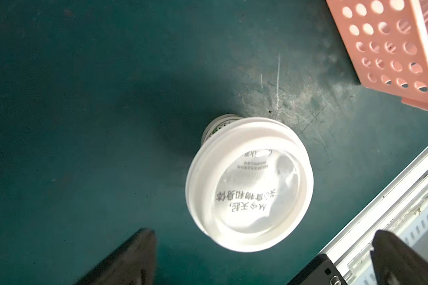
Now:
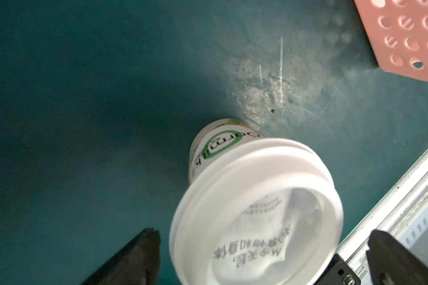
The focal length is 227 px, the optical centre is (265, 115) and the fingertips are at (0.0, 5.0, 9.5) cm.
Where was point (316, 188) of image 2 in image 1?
[292, 153]
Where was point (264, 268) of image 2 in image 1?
[253, 221]
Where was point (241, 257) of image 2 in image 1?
[236, 205]
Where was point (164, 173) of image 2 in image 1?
[181, 153]
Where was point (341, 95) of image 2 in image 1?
[328, 105]
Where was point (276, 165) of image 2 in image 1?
[265, 131]
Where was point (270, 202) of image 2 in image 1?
[259, 163]
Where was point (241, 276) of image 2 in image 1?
[236, 221]
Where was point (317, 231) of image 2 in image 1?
[294, 194]
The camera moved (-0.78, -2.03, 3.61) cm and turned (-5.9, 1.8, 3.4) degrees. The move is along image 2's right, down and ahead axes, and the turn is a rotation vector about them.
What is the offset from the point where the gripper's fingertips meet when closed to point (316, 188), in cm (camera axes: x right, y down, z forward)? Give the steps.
In image 1: (292, 153)
Lens distortion: small
With the camera's turn undone = (292, 153) rotated by (5.9, -1.8, -3.4) degrees = (286, 128)
Shift in y = 128 - 188 = -60 px
Pixels from centre = 128 - 115 = 13 px
Depth = (focal length × move down - pixels from centre × move ahead) / shift = (227 × (-2.03) - 13 × 3.61) / (-60) = (-460.81 - 46.93) / (-60) = -507.74 / (-60) = 8.5 cm
Right of the camera ≈ 1.9 cm
Down from the camera ≈ 2.5 cm
Offset = (right, down, depth) - fingertips = (1.9, 2.5, 8.5) - (0.0, 5.0, 9.5) = (1.9, -2.5, -1.0) cm
If I closed now, would that point be between the fingertips? no
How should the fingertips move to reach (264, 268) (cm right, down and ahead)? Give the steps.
In image 1: (253, 221)
Lens distortion: small
With the camera's turn undone = (253, 221) rotated by (5.9, -1.8, -3.4) degrees = (252, 195)
Shift in y = 195 - 268 = -73 px
Pixels from centre = 195 - 115 = 80 px
Depth = (focal length × move down - pixels from centre × move ahead) / shift = (227 × (-2.03) - 80 × 3.61) / (-73) = (-460.81 - 288.8) / (-73) = -749.61 / (-73) = 10.3 cm
Right of the camera ≈ 0.0 cm
Down from the camera ≈ 6.5 cm
Offset = (right, down, depth) - fingertips = (0.0, 6.5, 10.3) - (0.0, 5.0, 9.5) = (0.0, 1.5, 0.8) cm
If I closed now, would that point be between the fingertips? maybe
